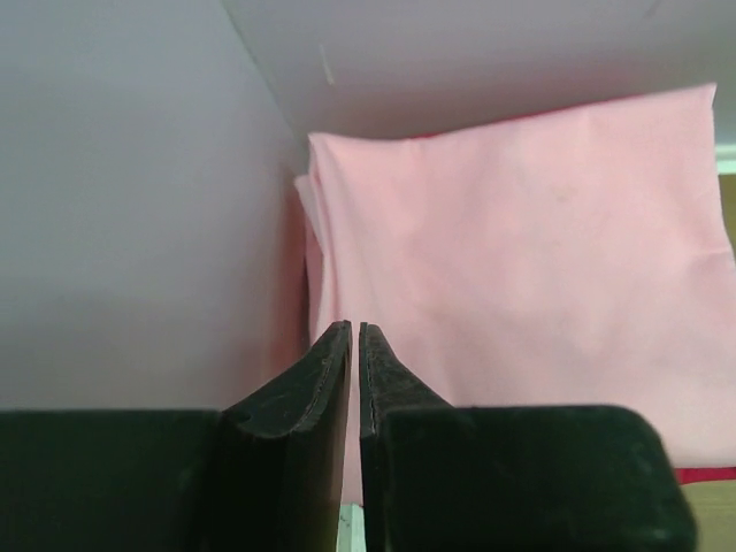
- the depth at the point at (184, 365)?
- 18.2 cm.
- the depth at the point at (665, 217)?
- 24.0 cm.
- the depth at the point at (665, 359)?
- 22.1 cm.
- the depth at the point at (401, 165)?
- 27.4 cm.
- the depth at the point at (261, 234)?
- 26.4 cm.
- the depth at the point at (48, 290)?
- 11.7 cm.
